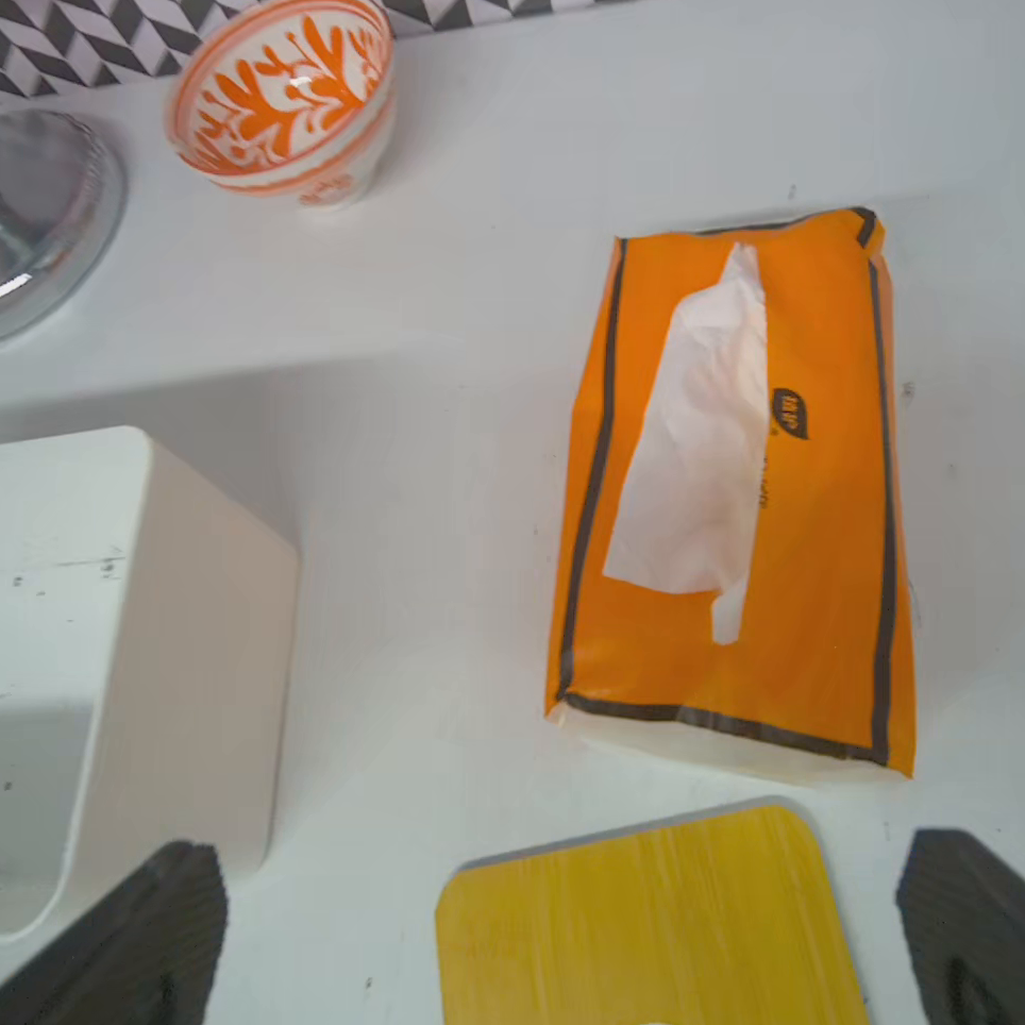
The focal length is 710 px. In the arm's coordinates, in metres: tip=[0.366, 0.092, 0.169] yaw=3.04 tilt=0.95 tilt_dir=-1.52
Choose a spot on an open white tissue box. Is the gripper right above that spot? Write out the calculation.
Open white tissue box: at (197, 626)
Spot straight below the gripper: (617, 848)
Error right in the image ≈ -0.123 m
Error up in the image ≈ 0.057 m
Image right, in the arm's axes = (cos(yaw), sin(yaw)) = (cos(3.04), sin(3.04)) = (-0.995, 0.101)
Image up, in the arm's axes = (-sin(yaw), cos(yaw)) = (-0.101, -0.995)
Move = error right × image right + error up × image up = -0.123 × (-0.995, 0.101) + 0.057 × (-0.101, -0.995) = (0.117, -0.069) m
New position = tip + move = (0.366, 0.092) + (0.117, -0.069) = (0.483, 0.023) m
Distance to move = √(0.117² + (-0.069)²) = 0.136 m
Lined up (within 0.02 m)? 0.136 ≥ 0.02, so no
